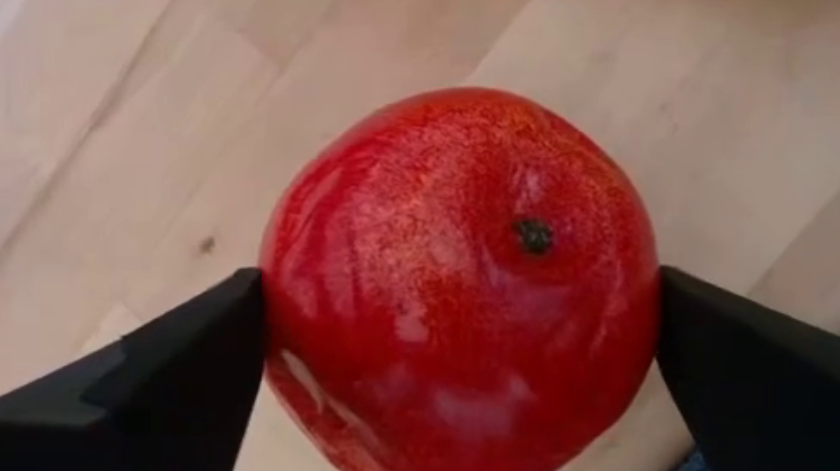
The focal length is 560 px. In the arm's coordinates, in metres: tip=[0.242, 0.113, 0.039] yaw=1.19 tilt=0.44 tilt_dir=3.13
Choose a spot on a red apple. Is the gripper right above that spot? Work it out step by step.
Red apple: pixel (459, 260)
Where the gripper would land: (456, 297)
Error right in the picture ≈ 0.003 m
Error up in the picture ≈ 0.009 m
Picture right, in the arm's axes = (cos(yaw), sin(yaw)) = (cos(1.19), sin(1.19)) = (0.372, 0.928)
Picture up, in the arm's axes = (-sin(yaw), cos(yaw)) = (-0.928, 0.372)
Move = error right * picture right + error up * picture up = 0.003 * (0.372, 0.928) + 0.009 * (-0.928, 0.372) = (-0.007, 0.006) m
New position = tip + move = (0.242, 0.113) + (-0.007, 0.006) = (0.235, 0.119) m
Distance to move = sqrt((-0.007)^2 + 0.006^2) = 0.009 m
Lined up (within 0.02 m)? 0.009 < 0.02, so yes
